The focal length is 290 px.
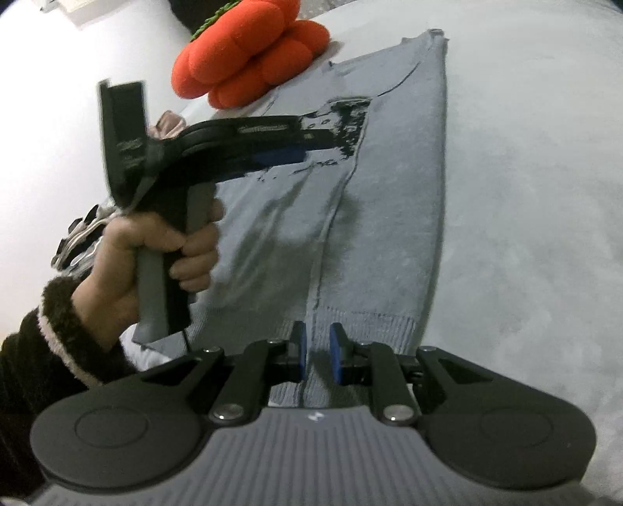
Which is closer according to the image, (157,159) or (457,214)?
(157,159)

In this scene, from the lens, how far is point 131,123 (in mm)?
143

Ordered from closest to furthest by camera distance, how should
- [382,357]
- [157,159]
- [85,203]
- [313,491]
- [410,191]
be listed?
[313,491]
[382,357]
[157,159]
[410,191]
[85,203]

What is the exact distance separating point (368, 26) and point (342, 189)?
2.071 ft

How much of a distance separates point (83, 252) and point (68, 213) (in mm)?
1323

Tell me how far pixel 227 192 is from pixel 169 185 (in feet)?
0.69

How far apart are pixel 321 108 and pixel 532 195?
12.26 inches

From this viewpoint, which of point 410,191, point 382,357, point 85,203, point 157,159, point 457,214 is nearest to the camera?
point 382,357

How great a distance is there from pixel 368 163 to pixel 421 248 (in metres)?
0.11

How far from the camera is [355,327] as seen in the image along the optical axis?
0.572ft

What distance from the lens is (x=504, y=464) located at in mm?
33

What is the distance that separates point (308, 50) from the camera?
53.4 centimetres

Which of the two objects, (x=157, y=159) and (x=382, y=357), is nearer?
(x=382, y=357)

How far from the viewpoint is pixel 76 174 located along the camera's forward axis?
1.26m

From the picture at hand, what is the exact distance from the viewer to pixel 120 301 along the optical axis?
0.600ft

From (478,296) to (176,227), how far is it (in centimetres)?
19.8

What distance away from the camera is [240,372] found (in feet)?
0.24

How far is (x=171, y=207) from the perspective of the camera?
7.07 inches

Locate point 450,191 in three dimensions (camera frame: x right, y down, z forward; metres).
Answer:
(0.099, -0.047, 0.191)

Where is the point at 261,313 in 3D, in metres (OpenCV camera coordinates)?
(-0.042, 0.045, 0.227)

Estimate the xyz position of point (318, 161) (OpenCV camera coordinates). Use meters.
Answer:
(0.005, -0.101, 0.296)

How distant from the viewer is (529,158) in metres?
0.17

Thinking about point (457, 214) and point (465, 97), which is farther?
point (465, 97)
